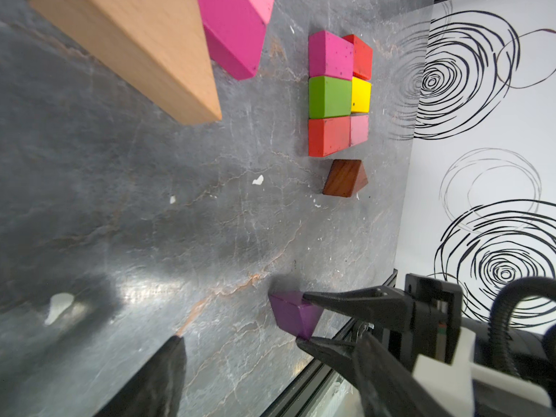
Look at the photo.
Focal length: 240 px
depth reading for point <97, 379> = 10 cm
farther item, point <84, 406> vs point <208, 321> = point <208, 321>
depth reading for point <436, 114> = 69 cm
measured depth of point <215, 133> = 13 cm
point <167, 60> depth from viewpoint = 8 cm
